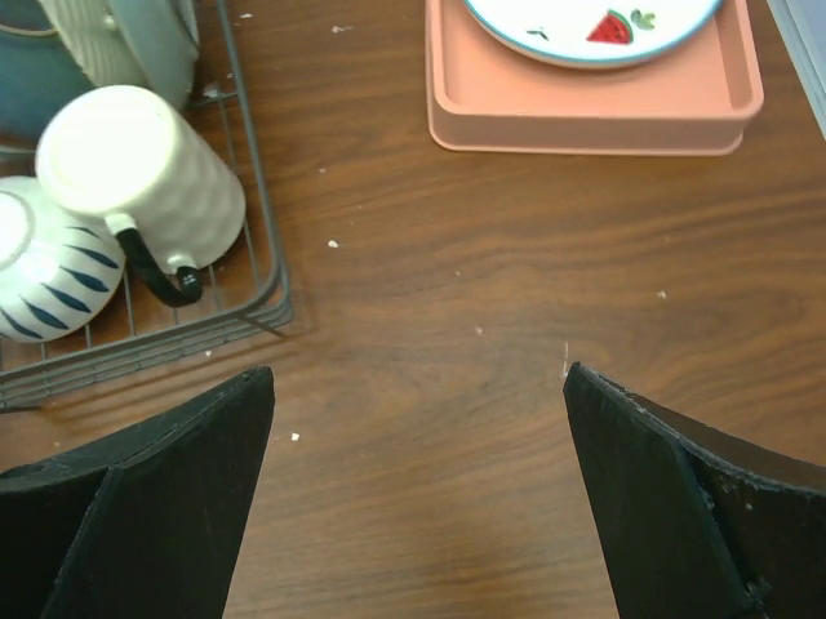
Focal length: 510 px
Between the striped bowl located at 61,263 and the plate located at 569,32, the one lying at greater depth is the plate.
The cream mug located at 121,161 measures 2.9 inches across.
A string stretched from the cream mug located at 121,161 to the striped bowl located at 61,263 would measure 3.5 inches.
